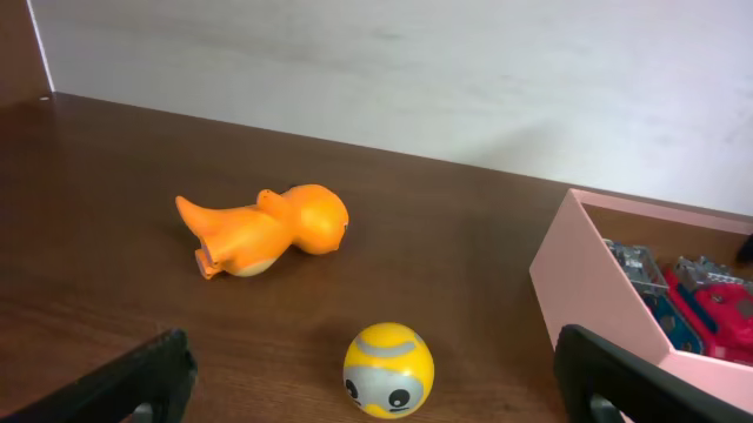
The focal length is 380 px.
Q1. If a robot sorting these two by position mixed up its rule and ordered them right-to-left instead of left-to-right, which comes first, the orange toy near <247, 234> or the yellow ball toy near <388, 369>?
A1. the yellow ball toy

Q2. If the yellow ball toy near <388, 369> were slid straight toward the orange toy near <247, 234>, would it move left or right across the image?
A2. left

